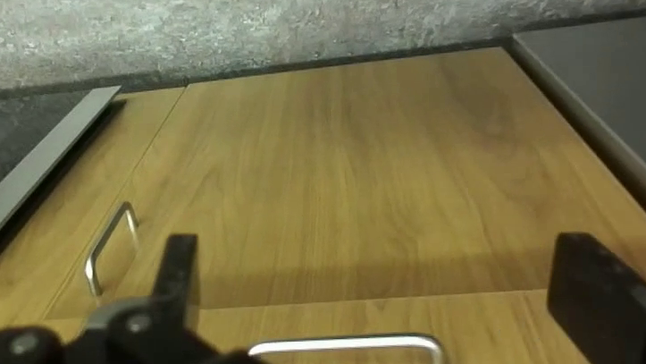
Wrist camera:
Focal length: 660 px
The bar handle located at (341, 343) — depth?
Roughly 37.0 cm
Quick one: the surface at (288, 56) or the surface at (364, 222), which is farther out from the camera?
The surface at (288, 56)
how far is it the bar handle located at (341, 343) to the surface at (296, 210)
Roughly 23.0 cm
